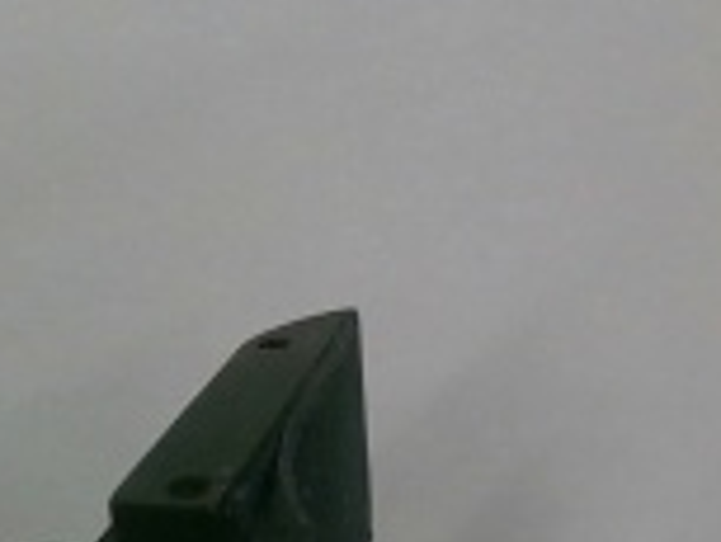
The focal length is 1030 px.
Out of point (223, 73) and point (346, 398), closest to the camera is point (346, 398).
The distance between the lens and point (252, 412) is 8.5 centimetres.
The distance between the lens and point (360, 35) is 21.1 centimetres.
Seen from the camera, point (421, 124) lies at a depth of 20.0 centimetres.
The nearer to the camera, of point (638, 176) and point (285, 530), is point (285, 530).
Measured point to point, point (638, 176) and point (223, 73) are 8.1 centimetres apart.
